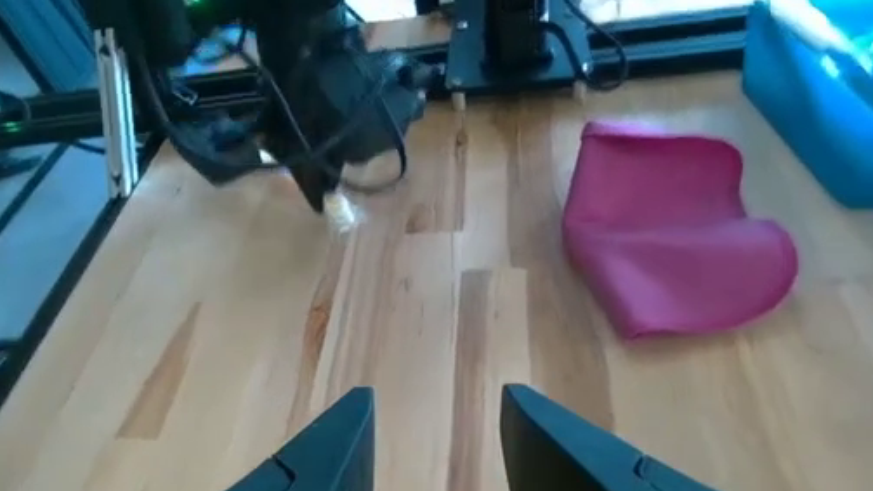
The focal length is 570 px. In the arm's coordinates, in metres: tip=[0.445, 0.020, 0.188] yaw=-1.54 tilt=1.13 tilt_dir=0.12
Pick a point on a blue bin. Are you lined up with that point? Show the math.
Blue bin: pixel (865, 151)
Where the gripper would land if it went straight down: below the picture
Error right in the picture ≈ 0.246 m
Error up in the picture ≈ 0.235 m
Picture right, in the arm's axes = (cos(yaw), sin(yaw)) = (cos(-1.54), sin(-1.54)) = (0.031, -1.000)
Picture up, in the arm's axes = (-sin(yaw), cos(yaw)) = (1.000, 0.031)
Move = error right × picture right + error up × picture up = 0.246 × (0.031, -1.000) + 0.235 × (1.000, 0.031) = (0.243, -0.239) m
New position = tip + move = (0.445, 0.020) + (0.243, -0.239) = (0.688, -0.219) m
Length of the move = √(0.243² + (-0.239)²) = 0.341 m
Lined up (within 0.02 m)? 0.341 ≥ 0.02, so no
